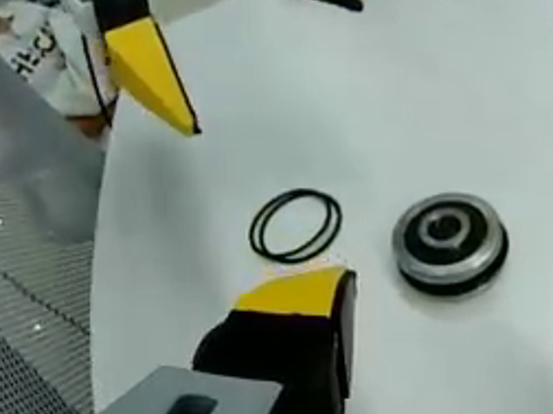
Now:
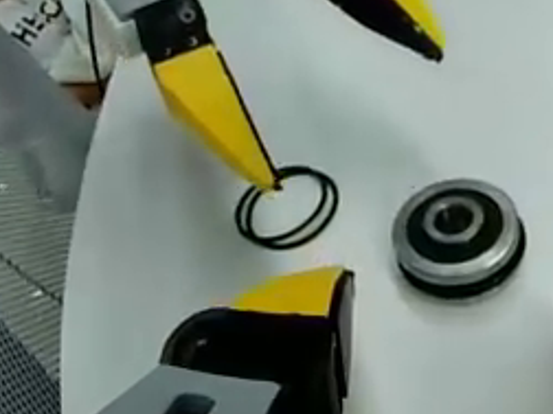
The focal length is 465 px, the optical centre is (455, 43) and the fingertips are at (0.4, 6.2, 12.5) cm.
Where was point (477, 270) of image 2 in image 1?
[466, 270]
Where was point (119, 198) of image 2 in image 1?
[137, 227]
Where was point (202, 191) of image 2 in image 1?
[216, 215]
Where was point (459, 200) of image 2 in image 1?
[450, 211]
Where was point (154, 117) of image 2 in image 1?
[160, 141]
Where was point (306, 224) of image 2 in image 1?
[313, 240]
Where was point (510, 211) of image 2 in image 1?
[493, 218]
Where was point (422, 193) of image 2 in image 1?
[417, 206]
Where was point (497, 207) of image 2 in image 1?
[481, 215]
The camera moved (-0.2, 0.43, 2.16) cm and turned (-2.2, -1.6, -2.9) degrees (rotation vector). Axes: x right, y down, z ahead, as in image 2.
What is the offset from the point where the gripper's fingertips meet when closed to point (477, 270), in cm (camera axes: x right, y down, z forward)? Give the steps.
Same point in image 1: (466, 270)
Lens distortion: too large to triangulate
Depth by eye ≈ 12.8 cm
Right of the camera ≈ 0.7 cm
Down from the camera ≈ 6.8 cm
Offset = (right, down, depth) − fingertips = (0.7, 6.8, 12.8) − (0.4, 6.2, 12.5) = (0.3, 0.6, 0.3) cm
Would the fingertips close on that exact spot? yes
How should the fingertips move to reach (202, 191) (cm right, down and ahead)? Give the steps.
Same point in image 1: (216, 215)
Lens distortion: too large to triangulate
Depth by eye ≈ 19.0 cm
Right of the camera ≈ -12.0 cm
Down from the camera ≈ 7.0 cm
Offset = (right, down, depth) − fingertips = (-12.0, 7.0, 19.0) − (0.4, 6.2, 12.5) = (-12.4, 0.8, 6.5) cm
Would the fingertips close on that exact spot? no
